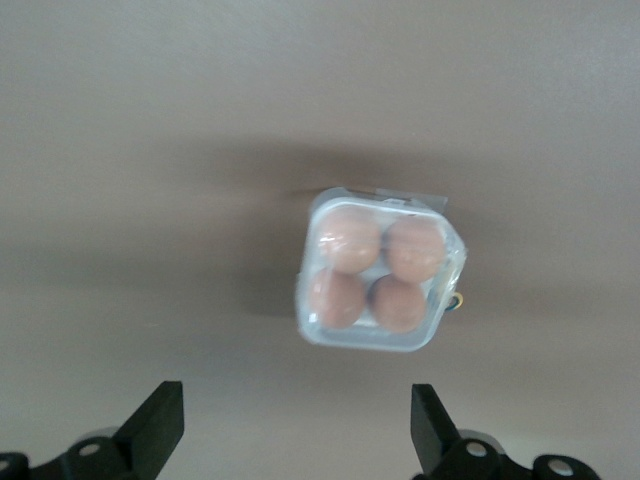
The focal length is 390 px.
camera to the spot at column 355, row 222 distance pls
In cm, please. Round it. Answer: ~25 cm
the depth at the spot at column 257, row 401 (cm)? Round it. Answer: ~35 cm
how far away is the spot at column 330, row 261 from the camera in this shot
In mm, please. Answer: ~257 mm
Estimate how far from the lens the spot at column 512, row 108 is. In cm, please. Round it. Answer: ~27 cm
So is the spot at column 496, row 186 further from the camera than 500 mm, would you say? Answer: no
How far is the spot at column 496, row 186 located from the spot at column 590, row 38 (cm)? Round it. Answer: ~11 cm
